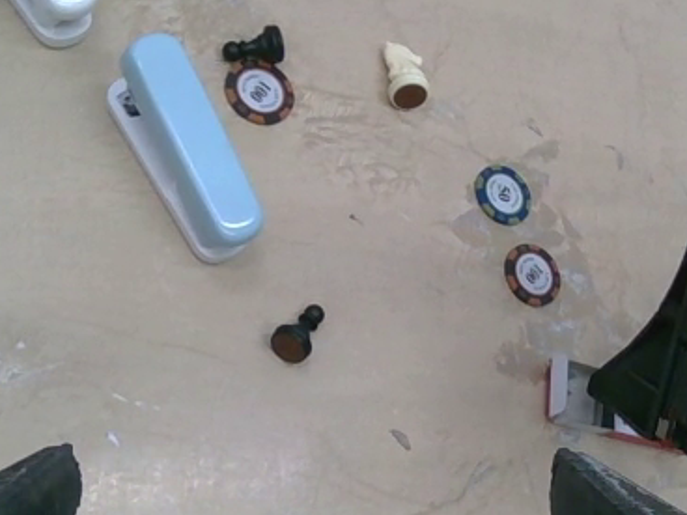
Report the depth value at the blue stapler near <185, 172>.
378 millimetres
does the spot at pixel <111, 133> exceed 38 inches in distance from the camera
No
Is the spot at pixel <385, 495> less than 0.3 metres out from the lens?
No
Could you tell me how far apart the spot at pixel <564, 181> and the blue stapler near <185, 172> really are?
267 millimetres
